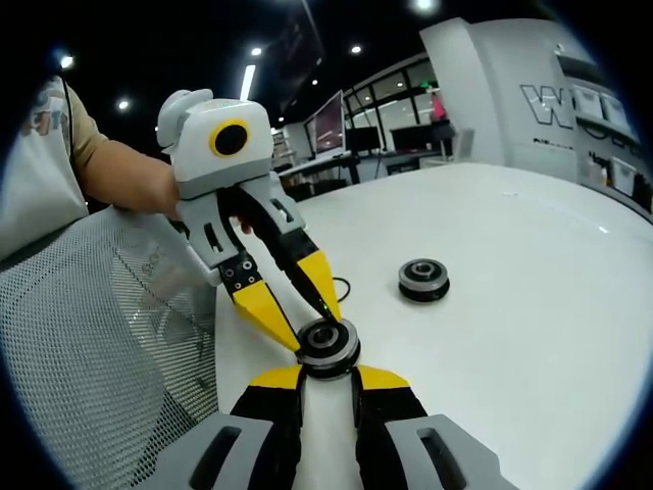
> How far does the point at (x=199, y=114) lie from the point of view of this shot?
3.6 inches.
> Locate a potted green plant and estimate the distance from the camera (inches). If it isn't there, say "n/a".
n/a
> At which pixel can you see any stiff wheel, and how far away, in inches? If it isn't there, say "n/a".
(x=327, y=345), 4.7 inches
